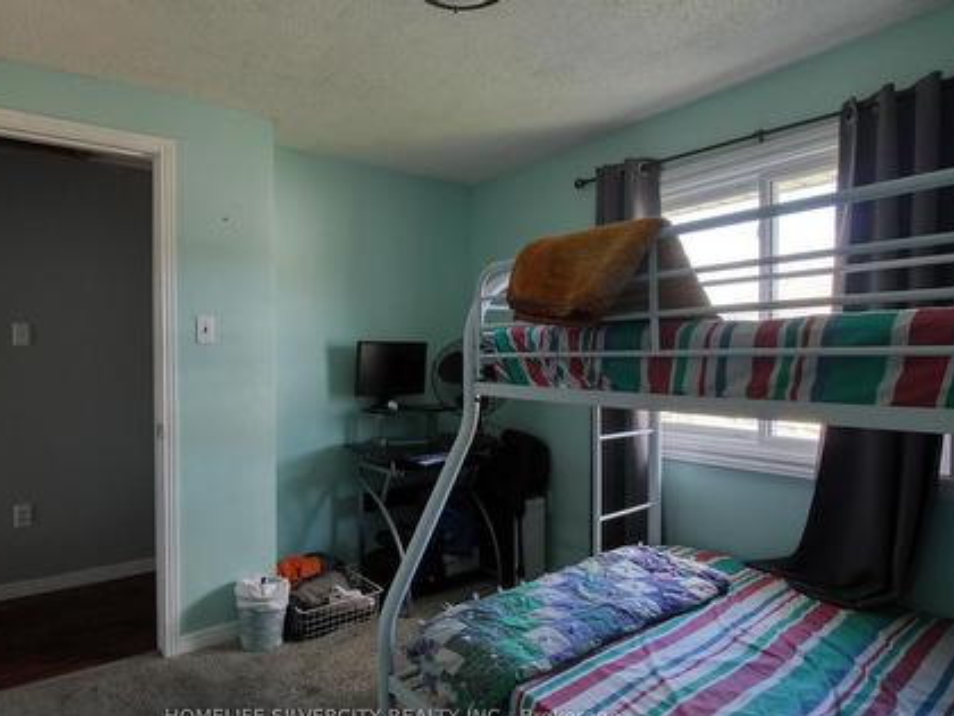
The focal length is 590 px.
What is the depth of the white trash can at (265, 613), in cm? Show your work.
Endpoints: (263, 576), (263, 651)
True size ~ 31.9 cm
Apparent size = 651 - 576 = 75 px
Distance from the camera = focal length * true size / apparent size = 590 * 31.9 / 75 = 250.9 cm
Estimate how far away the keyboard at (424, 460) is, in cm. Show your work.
Endpoints: (406, 462), (446, 458)
True size ~ 19.7 cm
Apparent size = sqrt((446 - 406)**2 + (462 - 458)**2) = 40 px
Distance from the camera = focal length * true size / apparent size = 590 * 19.7 / 40 = 290.6 cm
